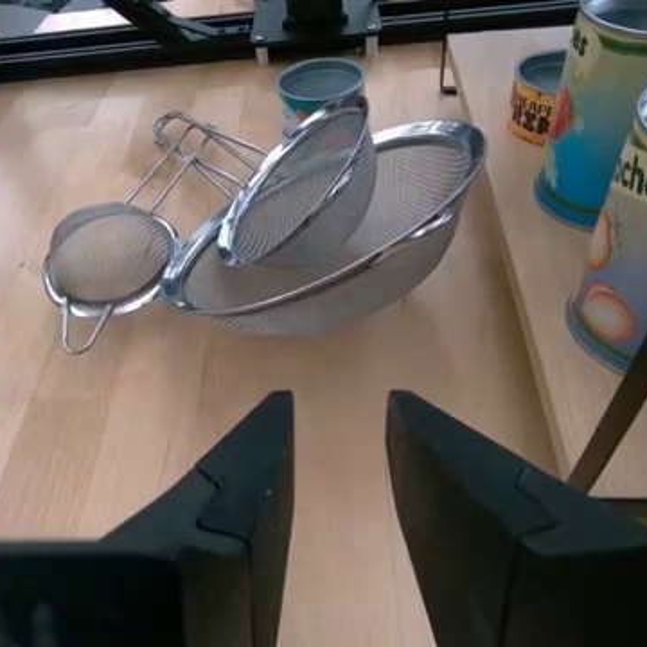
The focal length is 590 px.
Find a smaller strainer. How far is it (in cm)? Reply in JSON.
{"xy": [299, 207], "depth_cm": 31.5}
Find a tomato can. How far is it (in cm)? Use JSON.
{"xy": [642, 38], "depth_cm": 22.7}
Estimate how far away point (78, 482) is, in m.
0.28
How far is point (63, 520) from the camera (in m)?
0.27
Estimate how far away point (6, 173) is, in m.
0.48
